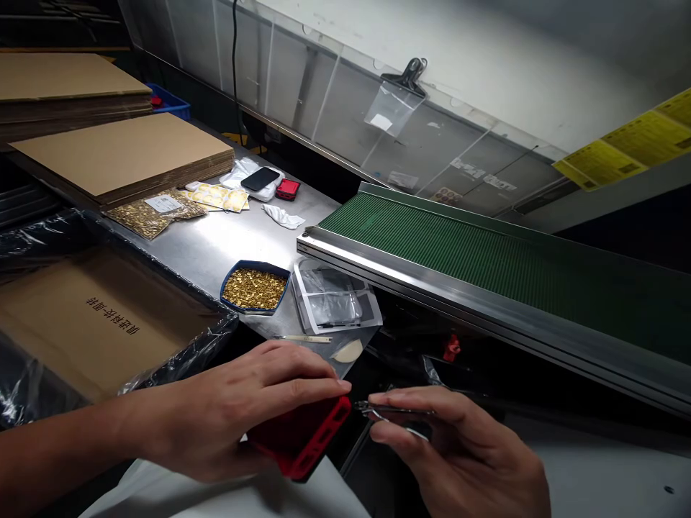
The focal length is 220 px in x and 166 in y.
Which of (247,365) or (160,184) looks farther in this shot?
(160,184)

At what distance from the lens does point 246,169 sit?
78.9 centimetres

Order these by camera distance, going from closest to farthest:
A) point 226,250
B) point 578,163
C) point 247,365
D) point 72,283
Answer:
point 247,365, point 578,163, point 72,283, point 226,250

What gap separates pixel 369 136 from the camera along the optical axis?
677 millimetres

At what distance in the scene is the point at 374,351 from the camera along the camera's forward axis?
1200mm

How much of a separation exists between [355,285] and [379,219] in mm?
273

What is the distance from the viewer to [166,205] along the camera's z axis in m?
0.596

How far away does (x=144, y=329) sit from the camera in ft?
1.674

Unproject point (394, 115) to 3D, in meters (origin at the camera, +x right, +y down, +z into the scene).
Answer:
(0.120, -0.490, 0.599)

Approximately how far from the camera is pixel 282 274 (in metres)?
0.615

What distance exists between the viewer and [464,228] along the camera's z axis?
0.691 meters

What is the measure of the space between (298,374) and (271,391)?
2.5cm

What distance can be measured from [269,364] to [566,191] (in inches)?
30.67

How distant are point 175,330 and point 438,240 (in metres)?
0.780

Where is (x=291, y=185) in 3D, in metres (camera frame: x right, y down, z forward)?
(-0.208, -0.372, 0.827)

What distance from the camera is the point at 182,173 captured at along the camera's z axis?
2.150 feet

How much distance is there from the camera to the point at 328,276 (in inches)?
27.71

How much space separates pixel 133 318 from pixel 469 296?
0.820 m

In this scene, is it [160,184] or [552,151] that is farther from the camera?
[160,184]

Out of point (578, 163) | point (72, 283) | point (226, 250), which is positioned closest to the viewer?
point (578, 163)

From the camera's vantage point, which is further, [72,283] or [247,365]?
[72,283]

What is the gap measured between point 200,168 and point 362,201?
1.914 ft

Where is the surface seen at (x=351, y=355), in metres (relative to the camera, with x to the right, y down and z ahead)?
(0.011, 0.339, 0.601)
